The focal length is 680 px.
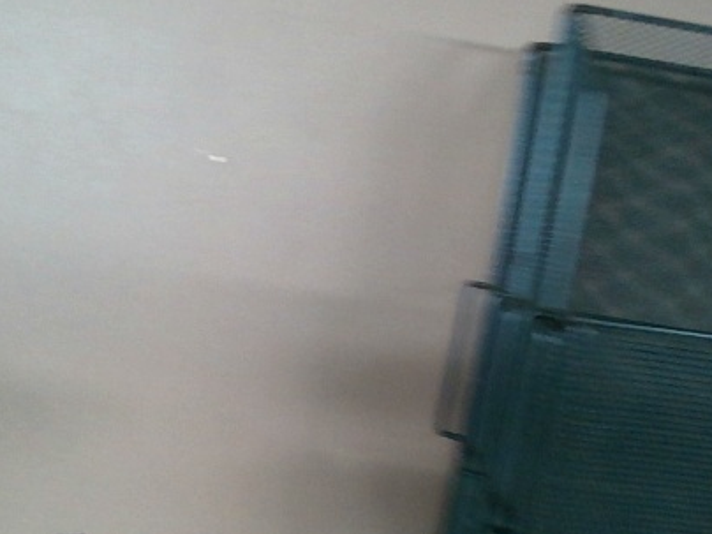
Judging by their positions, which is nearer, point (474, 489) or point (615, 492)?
point (474, 489)

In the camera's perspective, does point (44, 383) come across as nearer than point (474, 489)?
No

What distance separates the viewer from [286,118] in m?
0.382

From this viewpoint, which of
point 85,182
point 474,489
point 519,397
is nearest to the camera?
point 519,397

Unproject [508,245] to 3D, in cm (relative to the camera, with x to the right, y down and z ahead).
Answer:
(8.4, -1.1, 38.0)

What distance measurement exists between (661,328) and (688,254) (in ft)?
0.147

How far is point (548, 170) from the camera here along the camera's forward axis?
0.303m

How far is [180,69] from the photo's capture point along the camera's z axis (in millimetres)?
378

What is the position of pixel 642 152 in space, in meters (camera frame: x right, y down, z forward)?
(0.160, -0.064, 0.389)

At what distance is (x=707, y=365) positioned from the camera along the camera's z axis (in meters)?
0.397

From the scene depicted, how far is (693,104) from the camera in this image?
1.275 feet

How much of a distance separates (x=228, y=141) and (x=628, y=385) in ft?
0.877

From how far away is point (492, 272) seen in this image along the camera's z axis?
39.2 cm

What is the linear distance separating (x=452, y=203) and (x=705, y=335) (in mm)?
167

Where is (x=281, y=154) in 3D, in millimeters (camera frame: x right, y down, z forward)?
(-42, -62, 383)

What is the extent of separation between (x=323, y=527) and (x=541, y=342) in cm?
20.8

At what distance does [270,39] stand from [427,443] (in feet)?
0.803

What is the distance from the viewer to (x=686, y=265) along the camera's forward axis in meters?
0.394

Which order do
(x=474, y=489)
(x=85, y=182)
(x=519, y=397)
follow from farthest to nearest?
(x=85, y=182) → (x=474, y=489) → (x=519, y=397)

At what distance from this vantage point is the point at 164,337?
38.6 centimetres

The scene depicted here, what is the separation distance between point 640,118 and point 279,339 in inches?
9.34

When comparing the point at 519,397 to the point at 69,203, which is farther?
the point at 69,203

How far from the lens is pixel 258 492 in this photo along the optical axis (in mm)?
393
